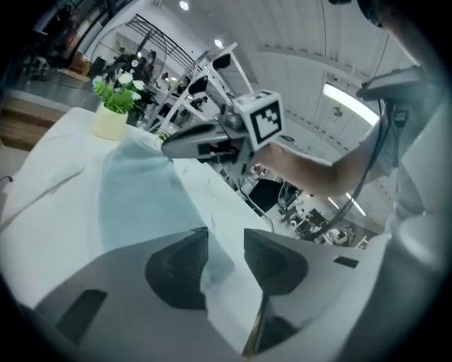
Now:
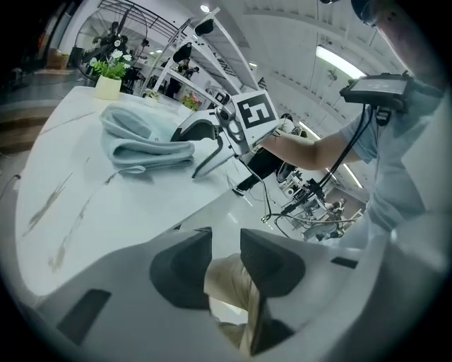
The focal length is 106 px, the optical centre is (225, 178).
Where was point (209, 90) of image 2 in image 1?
hidden
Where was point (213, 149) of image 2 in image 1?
[234, 212]
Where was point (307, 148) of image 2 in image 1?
moved
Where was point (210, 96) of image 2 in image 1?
hidden
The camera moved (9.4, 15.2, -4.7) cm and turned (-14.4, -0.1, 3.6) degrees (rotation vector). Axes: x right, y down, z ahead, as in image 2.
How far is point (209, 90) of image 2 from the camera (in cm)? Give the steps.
In image 1: hidden, so can't triangulate
Estimated depth ≈ 156.3 cm
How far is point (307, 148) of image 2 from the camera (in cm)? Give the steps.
In image 1: it moved, so can't triangulate
Estimated depth ≈ 26.6 cm
